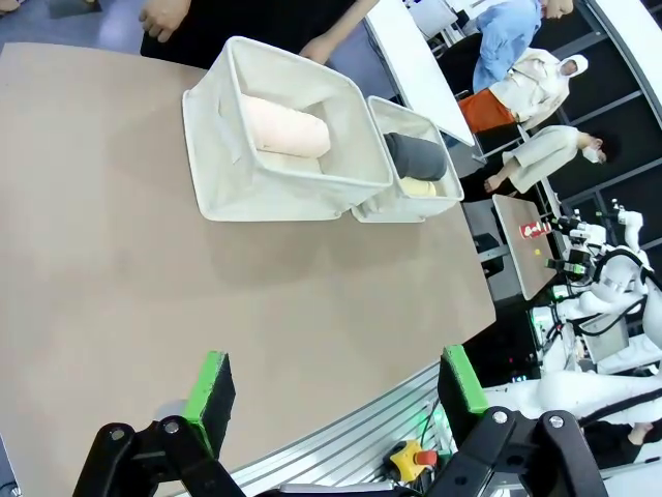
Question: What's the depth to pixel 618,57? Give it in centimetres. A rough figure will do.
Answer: 276 centimetres

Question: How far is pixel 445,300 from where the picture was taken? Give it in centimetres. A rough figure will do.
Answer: 87 centimetres

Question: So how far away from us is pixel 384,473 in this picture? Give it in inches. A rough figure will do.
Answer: 29 inches

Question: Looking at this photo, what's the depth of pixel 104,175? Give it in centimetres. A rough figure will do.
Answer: 39 centimetres

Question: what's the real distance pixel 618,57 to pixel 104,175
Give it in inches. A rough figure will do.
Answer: 181 inches

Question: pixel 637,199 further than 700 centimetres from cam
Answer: no

